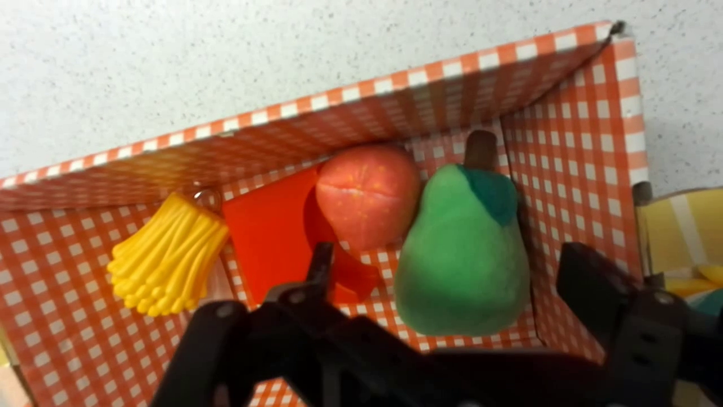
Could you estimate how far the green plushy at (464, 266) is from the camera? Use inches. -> 7in
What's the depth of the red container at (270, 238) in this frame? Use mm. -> 219mm
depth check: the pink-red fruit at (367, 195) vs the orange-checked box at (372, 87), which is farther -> the pink-red fruit
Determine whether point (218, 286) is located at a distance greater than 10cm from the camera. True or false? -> true
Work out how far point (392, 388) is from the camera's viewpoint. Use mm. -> 77mm
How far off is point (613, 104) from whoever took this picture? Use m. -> 0.12m
